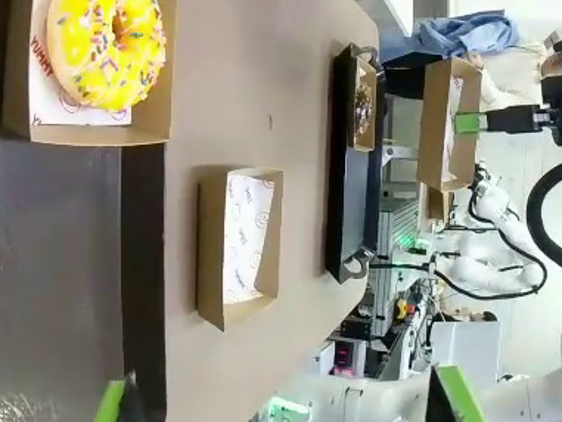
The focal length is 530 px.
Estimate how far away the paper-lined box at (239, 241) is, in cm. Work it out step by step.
Actual span ≈ 15.2 cm
Endpoints: (238, 321), (241, 169)
Span in the image = √((241 − 238)² + (321 − 169)²) = 152 px
Depth = focal length × actual span ÷ span in the image = 530 × 15.2 ÷ 152 = 53.0 cm
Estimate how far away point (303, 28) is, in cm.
71.1
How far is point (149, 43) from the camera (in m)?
0.311
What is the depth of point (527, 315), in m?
4.165
